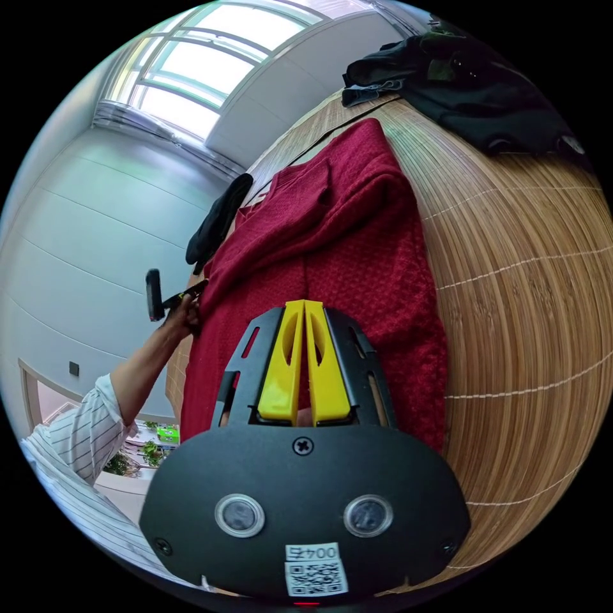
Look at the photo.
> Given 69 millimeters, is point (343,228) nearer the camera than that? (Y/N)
N
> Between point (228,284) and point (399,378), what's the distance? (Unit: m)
About 0.31 meters
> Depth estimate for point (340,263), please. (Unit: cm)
About 17 centimeters
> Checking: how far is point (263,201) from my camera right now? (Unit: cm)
About 41 centimeters
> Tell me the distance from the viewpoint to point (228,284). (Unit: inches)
About 12 inches
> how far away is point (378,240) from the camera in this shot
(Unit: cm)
About 14 centimeters
